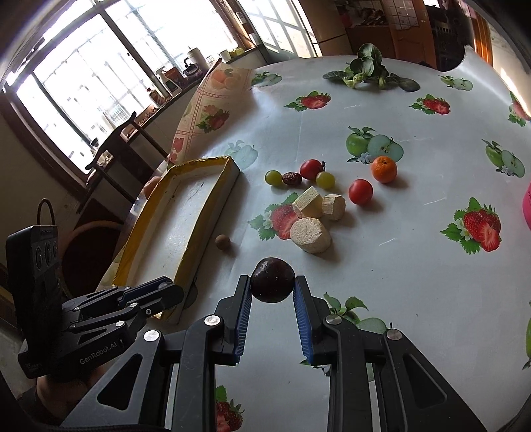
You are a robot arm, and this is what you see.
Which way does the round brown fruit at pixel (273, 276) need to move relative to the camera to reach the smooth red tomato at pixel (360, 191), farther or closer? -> farther
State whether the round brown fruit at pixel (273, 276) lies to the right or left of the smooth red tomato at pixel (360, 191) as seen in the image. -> left
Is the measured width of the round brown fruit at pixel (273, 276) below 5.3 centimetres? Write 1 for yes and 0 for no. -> 1
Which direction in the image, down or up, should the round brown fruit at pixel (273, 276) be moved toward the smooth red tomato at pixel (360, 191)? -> up
